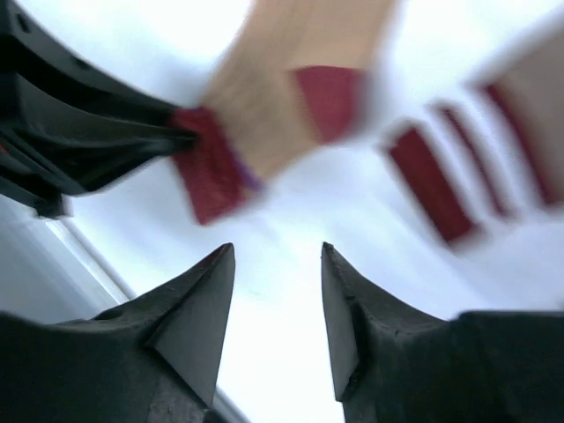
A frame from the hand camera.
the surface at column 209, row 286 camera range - 10.3 centimeters
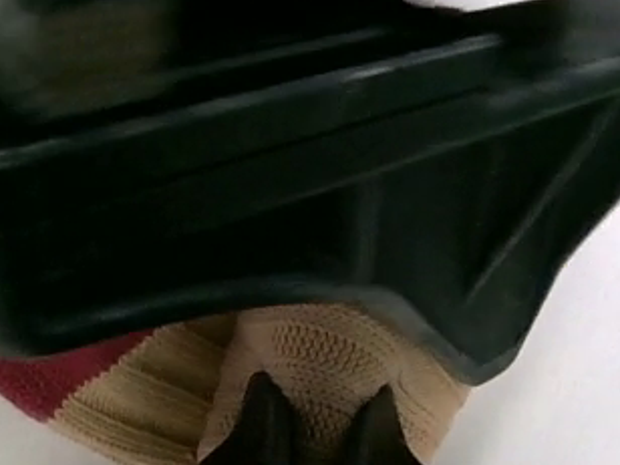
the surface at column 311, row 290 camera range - 8.0 centimeters
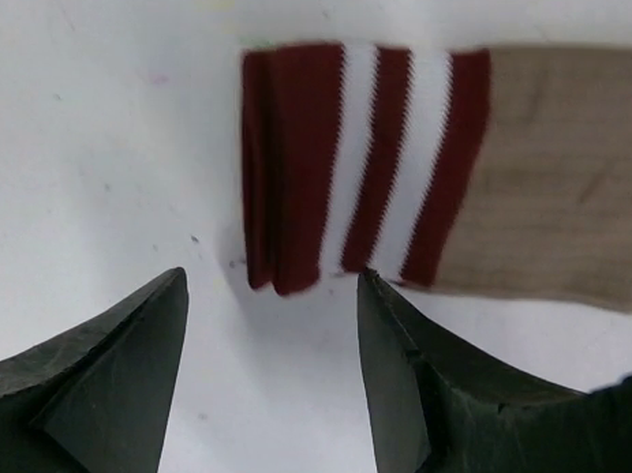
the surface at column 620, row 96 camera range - 14.8 centimeters
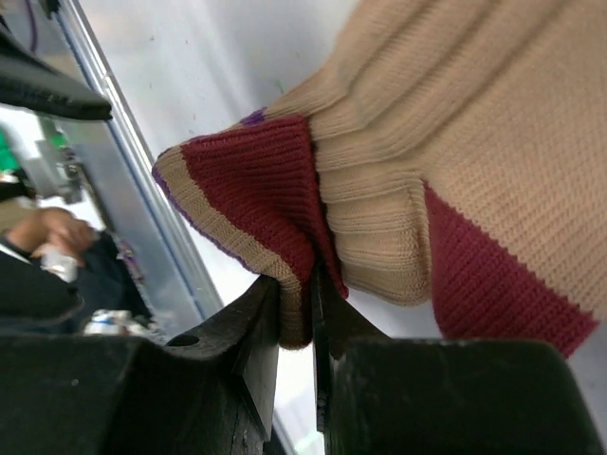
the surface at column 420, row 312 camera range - 13.3 centimeters
